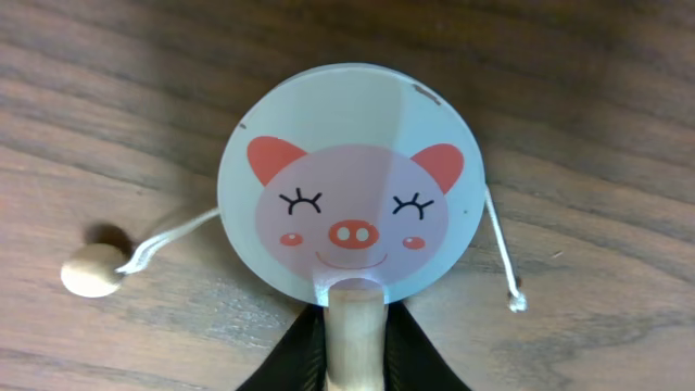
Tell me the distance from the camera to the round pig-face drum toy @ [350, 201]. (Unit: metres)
roughly 0.065 m
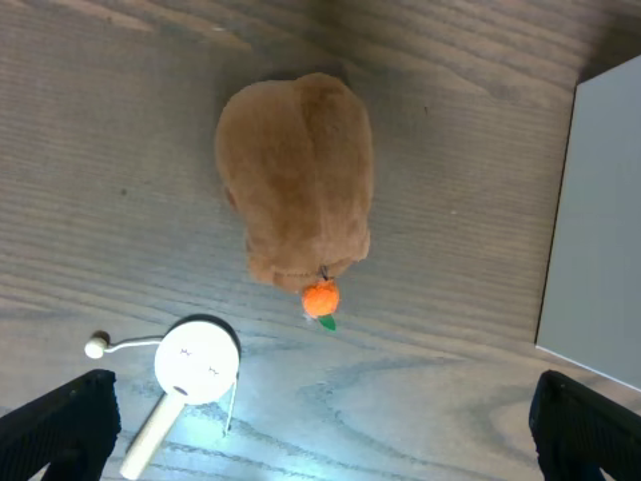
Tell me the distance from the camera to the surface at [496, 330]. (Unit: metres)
roughly 0.300 m
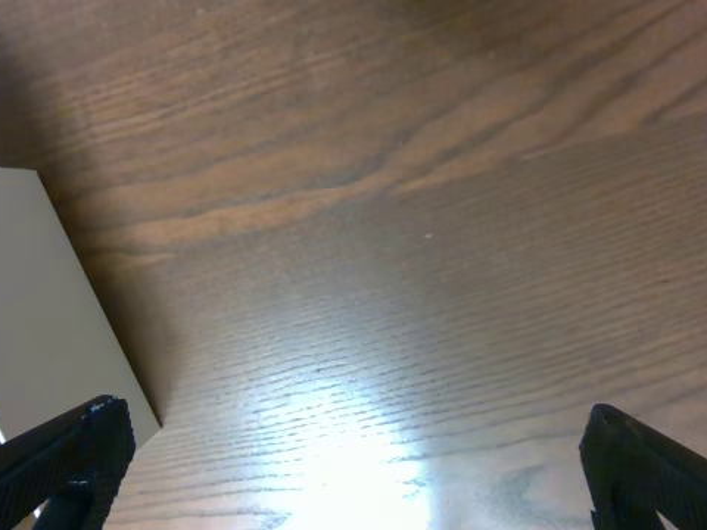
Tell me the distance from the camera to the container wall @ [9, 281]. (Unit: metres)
roughly 0.243 m
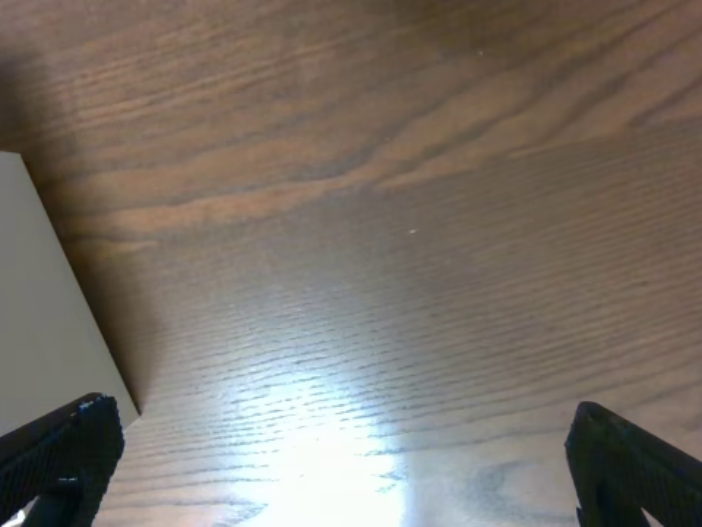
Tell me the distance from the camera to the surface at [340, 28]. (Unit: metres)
roughly 0.269 m
